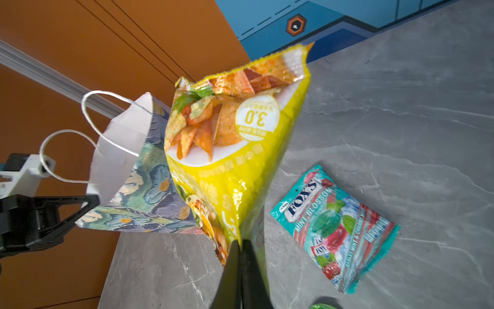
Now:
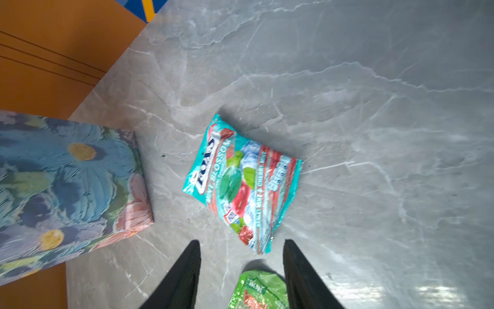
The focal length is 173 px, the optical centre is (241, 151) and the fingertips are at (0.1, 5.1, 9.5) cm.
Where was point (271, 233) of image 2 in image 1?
[356, 277]
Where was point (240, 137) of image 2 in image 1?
[340, 190]
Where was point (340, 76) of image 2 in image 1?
[439, 174]
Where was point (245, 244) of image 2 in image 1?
[328, 278]
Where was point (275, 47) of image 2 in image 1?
[379, 134]
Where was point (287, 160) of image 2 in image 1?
[386, 222]
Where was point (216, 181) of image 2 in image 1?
[312, 216]
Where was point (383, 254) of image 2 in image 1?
out of view
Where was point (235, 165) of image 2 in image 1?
[335, 210]
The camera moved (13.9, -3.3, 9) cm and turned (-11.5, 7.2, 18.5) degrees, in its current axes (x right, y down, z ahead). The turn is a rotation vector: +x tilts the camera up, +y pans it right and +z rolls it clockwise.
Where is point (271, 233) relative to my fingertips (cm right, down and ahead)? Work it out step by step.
Same point in image 1: (356, 277)
Lens distortion: small
With the camera's turn undone = (356, 277) rotated by (11.5, -7.2, -18.5) degrees = (342, 192)
Shift in x = 342 - 271 = 71 px
Pixels from centre = 342 - 241 = 101 px
Depth = (focal length × move right - pixels from centre × move ahead) / shift = (173 × 13.9 - 101 × 9) / 71 = (2404.7 - 909) / 71 = 1495.7 / 71 = 21.1 cm
Right of the camera ≈ 3.6 cm
Down from the camera ≈ 9.3 cm
Offset = (right, down, depth) - fingertips = (3.6, 9.3, 21.1) - (0.1, 5.1, 9.5) = (3.5, 4.2, 11.6) cm
Between the fingers? no
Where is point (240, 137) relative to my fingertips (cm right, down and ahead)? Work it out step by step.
Same point in image 1: (340, 190)
Lens distortion: small
With the camera's turn undone = (340, 190) rotated by (11.5, -7.2, -18.5) degrees = (314, 126)
Shift in x = 314 - 240 = 74 px
Pixels from centre = 314 - 241 = 73 px
Depth = (focal length × move right - pixels from centre × move ahead) / shift = (173 × 13.9 - 73 × 9) / 74 = (2404.7 - 657) / 74 = 1747.7 / 74 = 23.6 cm
Right of the camera ≈ -0.1 cm
Down from the camera ≈ -1.7 cm
Offset = (right, down, depth) - fingertips = (-0.1, -1.7, 23.6) - (0.1, 5.1, 9.5) = (-0.2, -6.8, 14.1) cm
Between the fingers? no
